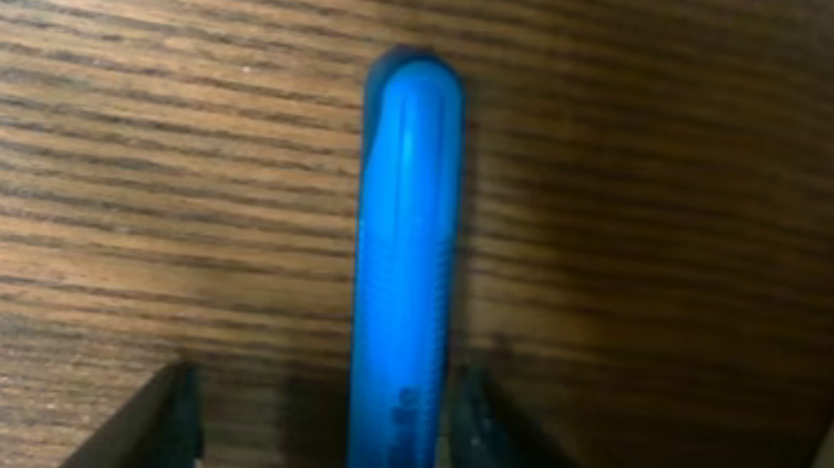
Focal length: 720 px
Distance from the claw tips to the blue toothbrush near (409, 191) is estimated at 3 cm.
